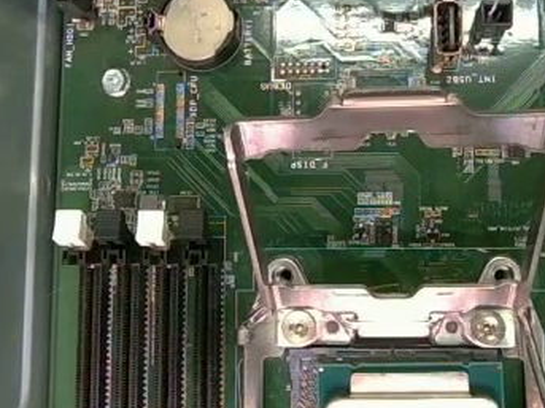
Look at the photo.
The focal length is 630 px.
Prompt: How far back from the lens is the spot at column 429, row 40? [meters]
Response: 0.162 m

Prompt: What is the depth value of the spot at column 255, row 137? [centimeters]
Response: 16.7 cm

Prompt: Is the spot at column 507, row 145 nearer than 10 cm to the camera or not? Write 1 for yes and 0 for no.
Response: 0

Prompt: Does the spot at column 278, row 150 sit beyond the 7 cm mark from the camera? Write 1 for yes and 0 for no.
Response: 1

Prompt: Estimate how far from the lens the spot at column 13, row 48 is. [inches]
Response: 6.5 in

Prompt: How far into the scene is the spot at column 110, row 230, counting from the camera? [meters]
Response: 0.156 m

